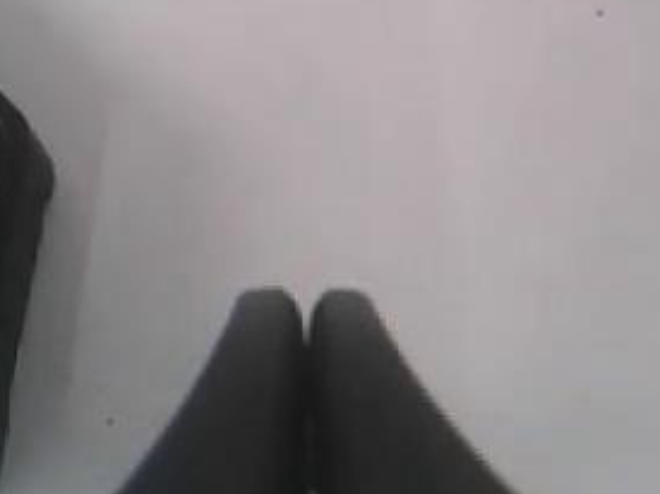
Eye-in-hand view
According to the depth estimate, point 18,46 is 37.0 cm from the camera.
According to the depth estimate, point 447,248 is 33.2 cm from the camera.
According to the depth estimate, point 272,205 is 34.1 cm from the camera.
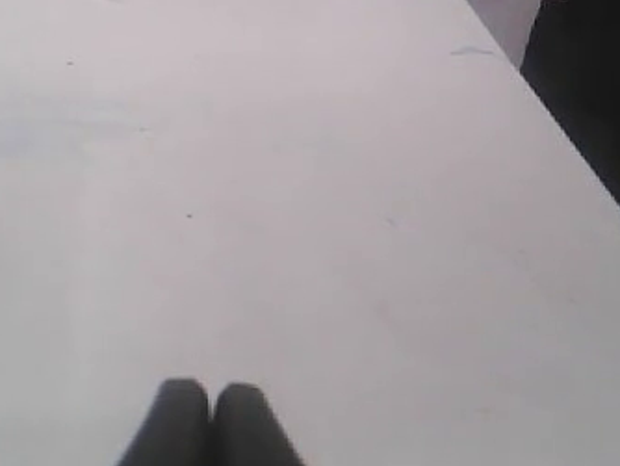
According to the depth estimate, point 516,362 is 35.9 cm from the camera.
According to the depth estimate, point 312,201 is 42.5 cm from the camera.
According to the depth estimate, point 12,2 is 56.0 cm from the camera.
